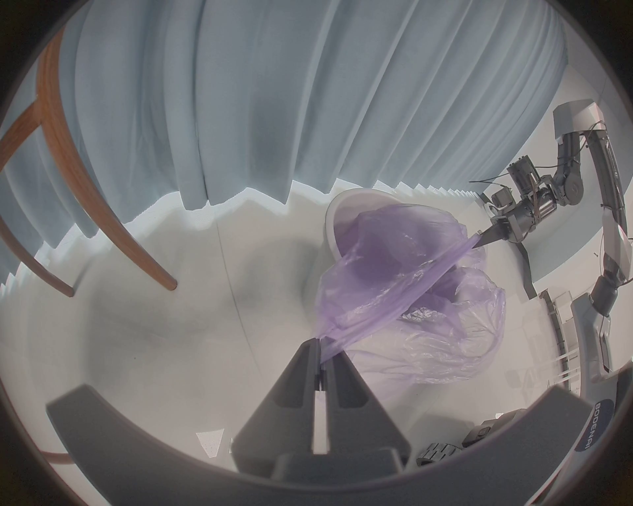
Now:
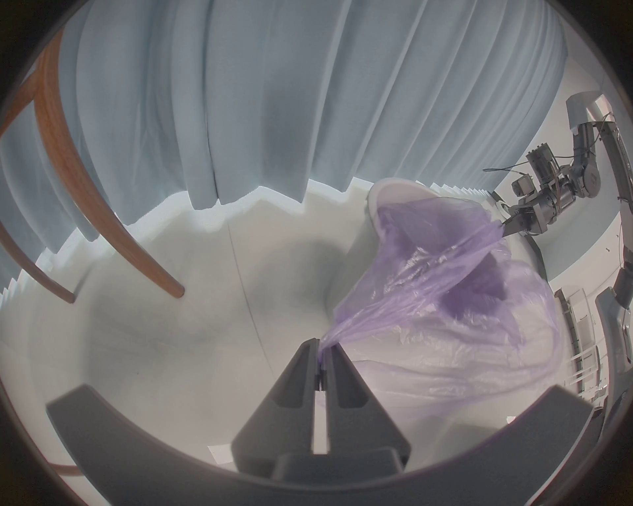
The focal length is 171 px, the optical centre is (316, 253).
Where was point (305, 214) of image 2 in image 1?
[289, 214]
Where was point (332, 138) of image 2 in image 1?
[316, 143]
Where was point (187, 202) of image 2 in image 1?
[179, 202]
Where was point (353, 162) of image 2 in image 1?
[335, 166]
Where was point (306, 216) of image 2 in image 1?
[290, 216]
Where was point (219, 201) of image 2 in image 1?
[208, 202]
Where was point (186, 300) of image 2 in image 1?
[178, 293]
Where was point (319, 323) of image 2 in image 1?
[297, 315]
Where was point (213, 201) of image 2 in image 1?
[203, 202]
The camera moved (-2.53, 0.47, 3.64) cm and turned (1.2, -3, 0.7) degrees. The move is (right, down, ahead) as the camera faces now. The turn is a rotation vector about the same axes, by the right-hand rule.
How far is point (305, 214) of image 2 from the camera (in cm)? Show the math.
Same point in image 1: (289, 214)
Lens distortion: small
Without the rotation = (289, 214) rotated by (-1.2, 3, -0.7) degrees = (298, 218)
Parallax in x = 298 − 305 = -7 px, too small to triangulate
Estimated depth ≈ 47.8 cm
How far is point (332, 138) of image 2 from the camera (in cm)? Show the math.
Same point in image 1: (316, 143)
Lens distortion: too large to triangulate
Estimated depth ≈ 42.4 cm
